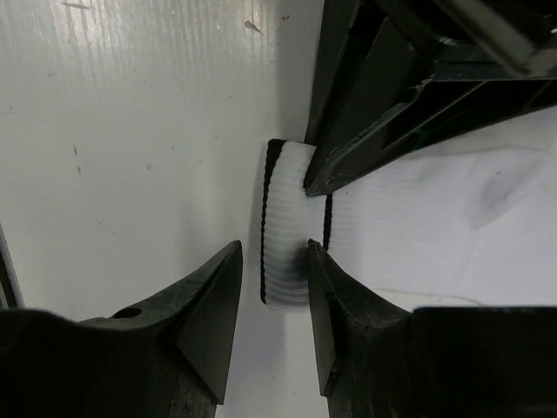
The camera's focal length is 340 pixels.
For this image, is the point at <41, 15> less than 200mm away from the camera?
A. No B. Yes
B
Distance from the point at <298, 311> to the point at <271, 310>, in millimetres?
15mm
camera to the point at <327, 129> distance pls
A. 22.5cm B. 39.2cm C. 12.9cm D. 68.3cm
C
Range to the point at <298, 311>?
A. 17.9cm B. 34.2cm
A
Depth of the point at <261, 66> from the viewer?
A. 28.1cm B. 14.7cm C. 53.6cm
B
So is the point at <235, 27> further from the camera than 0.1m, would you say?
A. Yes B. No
A
